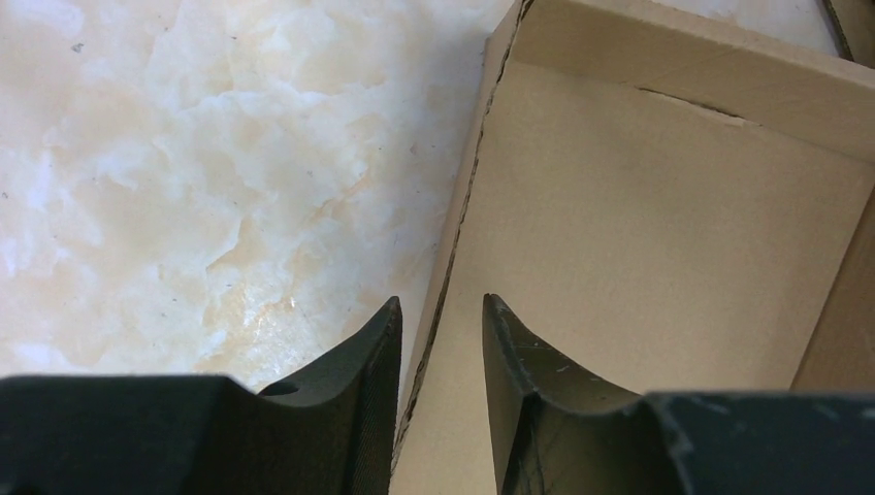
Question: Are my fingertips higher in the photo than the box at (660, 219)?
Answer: no

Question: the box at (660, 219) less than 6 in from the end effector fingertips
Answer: yes

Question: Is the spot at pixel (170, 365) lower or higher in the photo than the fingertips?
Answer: lower

